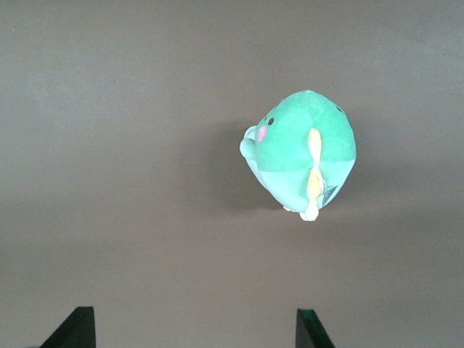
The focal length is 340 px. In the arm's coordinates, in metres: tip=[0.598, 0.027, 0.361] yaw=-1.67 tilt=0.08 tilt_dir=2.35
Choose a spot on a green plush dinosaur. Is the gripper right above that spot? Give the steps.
Green plush dinosaur: at (299, 151)
Where the gripper would land: (224, 188)
Offset right in the picture ≈ 0.079 m
Offset up in the picture ≈ 0.066 m
Picture right, in the arm's axes = (cos(yaw), sin(yaw)) = (cos(-1.67), sin(-1.67)) = (-0.099, -0.995)
Picture up, in the arm's axes = (-sin(yaw), cos(yaw)) = (0.995, -0.099)
Move = offset right × picture right + offset up × picture up = 0.079 × (-0.099, -0.995) + 0.066 × (0.995, -0.099) = (0.058, -0.085) m
Target = tip + move = (0.598, 0.027) + (0.058, -0.085) = (0.656, -0.058) m
Distance to move = √(0.058² + (-0.085)²) = 0.103 m
Lined up (within 0.02 m)? 0.103 ≥ 0.02, so no
